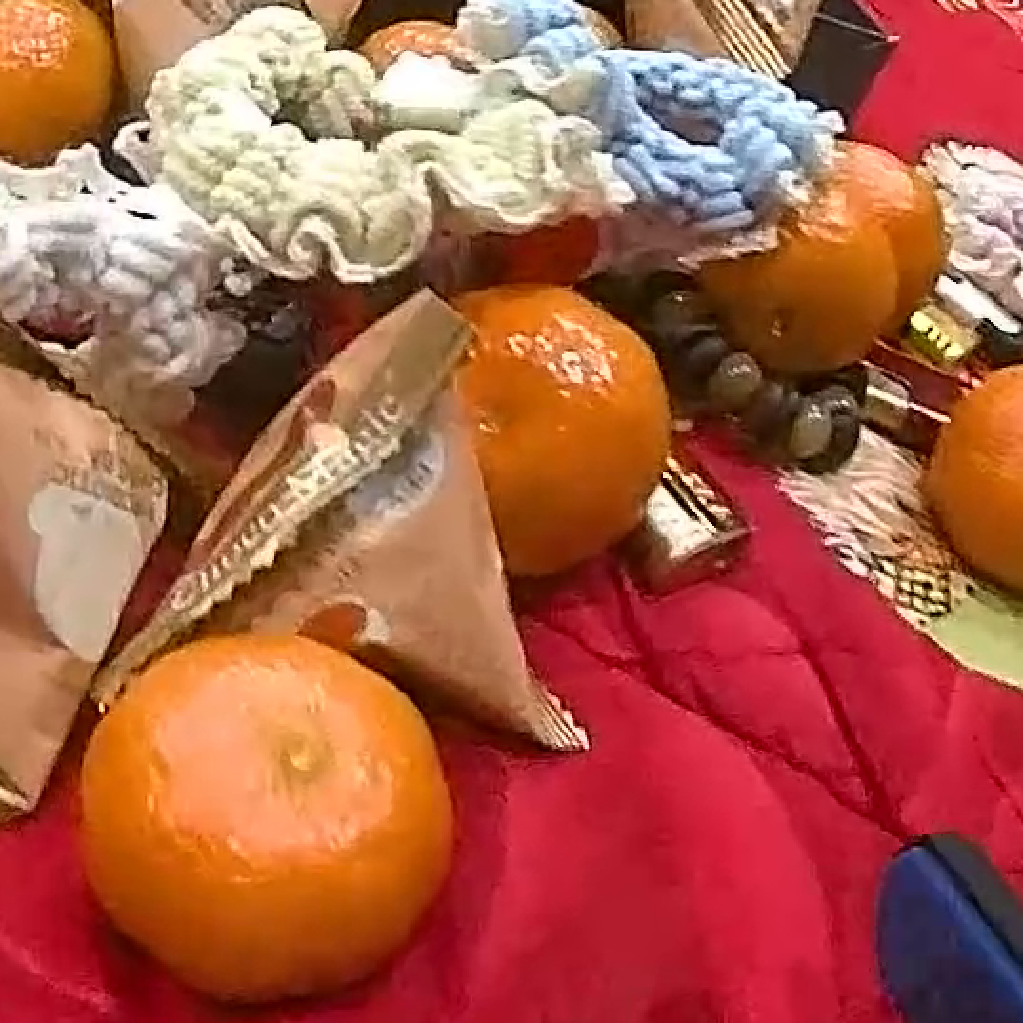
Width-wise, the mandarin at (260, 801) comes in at 3.7 cm.
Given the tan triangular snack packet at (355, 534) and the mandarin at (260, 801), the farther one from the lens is the tan triangular snack packet.
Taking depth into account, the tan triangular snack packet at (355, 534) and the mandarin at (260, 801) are 3.4 cm apart.
